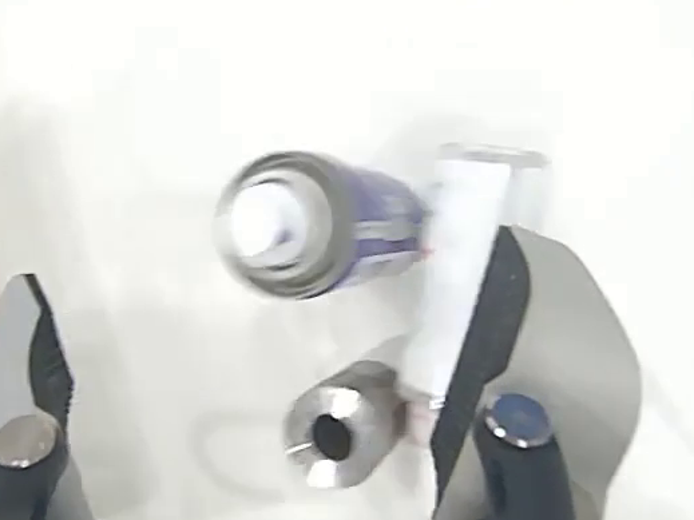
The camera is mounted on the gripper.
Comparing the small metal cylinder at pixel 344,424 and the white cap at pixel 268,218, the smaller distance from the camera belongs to the white cap.
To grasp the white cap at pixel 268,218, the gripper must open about 2.3 cm.
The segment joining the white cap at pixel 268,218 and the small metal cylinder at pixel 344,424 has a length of 10.0 cm.
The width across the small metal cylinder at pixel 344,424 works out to 4.5 cm.
